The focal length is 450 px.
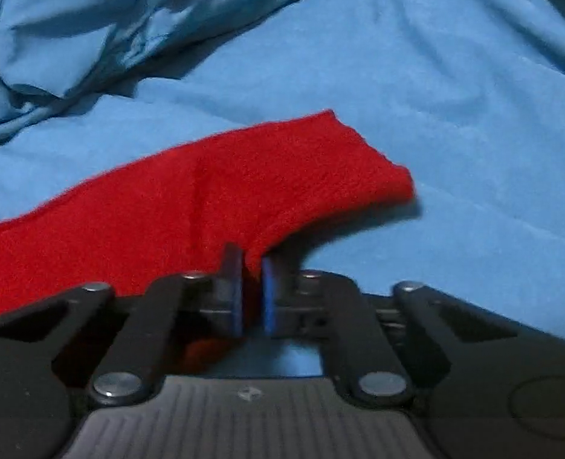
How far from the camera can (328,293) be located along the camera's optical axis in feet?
0.315

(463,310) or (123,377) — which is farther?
(463,310)

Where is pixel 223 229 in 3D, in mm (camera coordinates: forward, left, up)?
(139, 18, 0)

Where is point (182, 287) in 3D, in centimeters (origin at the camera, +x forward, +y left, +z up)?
(9.5, 2.1, -1.3)

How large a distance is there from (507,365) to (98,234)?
0.128 m

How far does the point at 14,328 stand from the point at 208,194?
85mm

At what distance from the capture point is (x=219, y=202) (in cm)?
14.5

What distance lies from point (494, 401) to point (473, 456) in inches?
0.45

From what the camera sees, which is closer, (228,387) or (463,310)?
(228,387)

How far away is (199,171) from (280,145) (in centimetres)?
3.0

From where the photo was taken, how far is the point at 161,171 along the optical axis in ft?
0.506

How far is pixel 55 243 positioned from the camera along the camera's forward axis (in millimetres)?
143

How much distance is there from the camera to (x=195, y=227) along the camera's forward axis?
0.140 m

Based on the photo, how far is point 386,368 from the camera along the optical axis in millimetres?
67

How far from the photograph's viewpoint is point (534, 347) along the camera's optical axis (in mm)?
66

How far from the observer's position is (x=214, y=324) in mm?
96

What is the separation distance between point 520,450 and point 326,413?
27mm

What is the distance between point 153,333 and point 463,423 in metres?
0.052

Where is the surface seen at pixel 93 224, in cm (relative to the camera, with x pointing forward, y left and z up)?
(14.6, 6.5, 0.0)

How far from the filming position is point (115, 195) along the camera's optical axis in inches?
5.95

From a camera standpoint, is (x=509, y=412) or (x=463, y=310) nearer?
(x=509, y=412)
